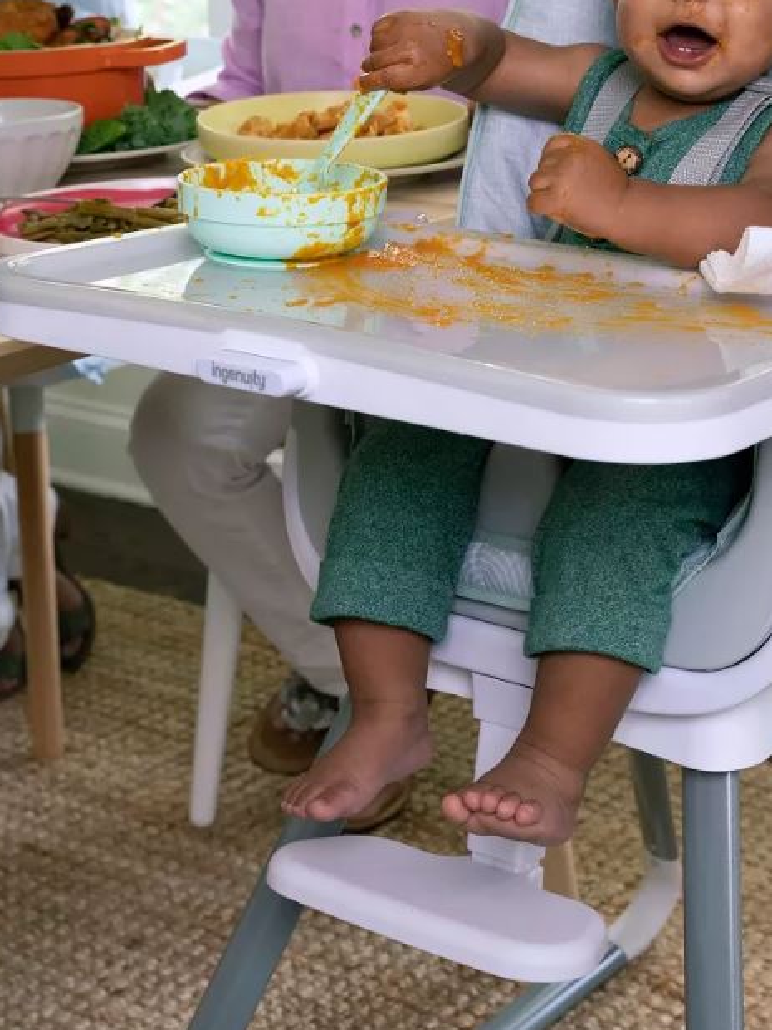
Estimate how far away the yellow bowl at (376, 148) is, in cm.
161.0
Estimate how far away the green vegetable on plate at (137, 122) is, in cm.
168.4
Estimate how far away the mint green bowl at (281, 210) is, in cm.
115.7
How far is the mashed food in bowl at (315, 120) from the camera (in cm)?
161.6
